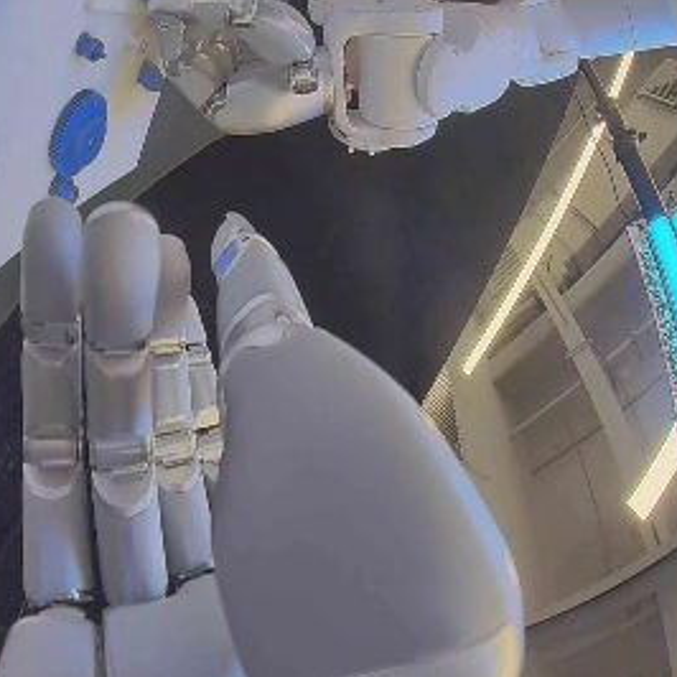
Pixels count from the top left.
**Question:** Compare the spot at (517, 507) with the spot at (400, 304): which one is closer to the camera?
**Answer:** spot at (400, 304)

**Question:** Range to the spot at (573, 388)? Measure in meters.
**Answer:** 2.36

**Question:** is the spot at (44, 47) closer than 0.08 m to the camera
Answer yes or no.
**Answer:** no

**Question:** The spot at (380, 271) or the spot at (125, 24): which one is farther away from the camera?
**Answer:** spot at (380, 271)

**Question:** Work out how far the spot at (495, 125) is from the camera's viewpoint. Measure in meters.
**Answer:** 1.20

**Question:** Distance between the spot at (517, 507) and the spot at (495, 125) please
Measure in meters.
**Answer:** 1.98

